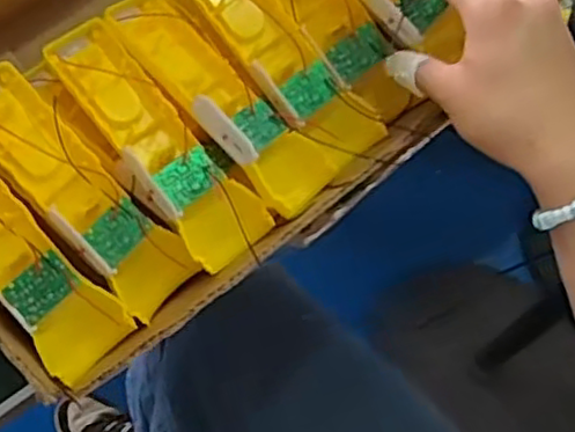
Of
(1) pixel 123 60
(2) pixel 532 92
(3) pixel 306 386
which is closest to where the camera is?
(2) pixel 532 92

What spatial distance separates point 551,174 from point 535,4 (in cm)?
9.1

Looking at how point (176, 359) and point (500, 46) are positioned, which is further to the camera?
point (176, 359)

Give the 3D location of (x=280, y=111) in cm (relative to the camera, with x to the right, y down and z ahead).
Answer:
(-0.5, -6.3, 45.3)

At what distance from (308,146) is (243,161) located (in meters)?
0.047

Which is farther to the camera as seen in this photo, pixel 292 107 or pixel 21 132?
pixel 292 107

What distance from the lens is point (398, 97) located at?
511 millimetres

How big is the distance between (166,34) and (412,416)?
0.366m

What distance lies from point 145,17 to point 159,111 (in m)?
0.064

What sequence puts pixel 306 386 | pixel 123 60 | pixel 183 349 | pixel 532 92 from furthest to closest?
pixel 183 349, pixel 306 386, pixel 123 60, pixel 532 92

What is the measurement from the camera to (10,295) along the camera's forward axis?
1.230 feet

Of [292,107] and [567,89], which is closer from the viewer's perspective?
[567,89]

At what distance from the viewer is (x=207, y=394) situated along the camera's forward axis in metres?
0.679

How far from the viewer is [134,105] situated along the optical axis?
428 mm

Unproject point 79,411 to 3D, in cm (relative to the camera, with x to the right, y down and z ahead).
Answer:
(-31.3, 29.5, 108.7)

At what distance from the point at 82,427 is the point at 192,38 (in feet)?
2.592

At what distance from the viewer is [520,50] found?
0.391 meters

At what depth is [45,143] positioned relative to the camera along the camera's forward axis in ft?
1.303

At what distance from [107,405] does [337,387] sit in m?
0.574

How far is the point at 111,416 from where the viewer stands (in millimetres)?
1074

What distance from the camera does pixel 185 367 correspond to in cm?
69.1

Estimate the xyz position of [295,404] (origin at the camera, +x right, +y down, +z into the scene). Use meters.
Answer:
(0.006, 0.155, 0.618)

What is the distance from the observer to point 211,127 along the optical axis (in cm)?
42.0
